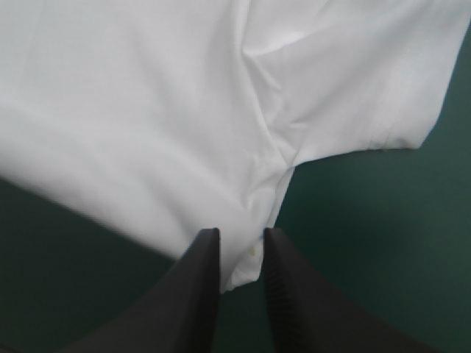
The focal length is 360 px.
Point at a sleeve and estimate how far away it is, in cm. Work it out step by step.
Location: (350, 76)
Edge pixels: (252, 82), (448, 82)
Apparent span = 448 - 252 = 196 px
Actual span ≈ 8.4 cm
Depth = focal length × actual span / apparent span = 360 × 8.4 / 196 = 15.4 cm
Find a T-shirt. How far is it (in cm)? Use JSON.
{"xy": [164, 118], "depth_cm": 17.9}
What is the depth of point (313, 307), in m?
0.07
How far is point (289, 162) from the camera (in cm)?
16.3
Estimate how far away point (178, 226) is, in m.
0.17
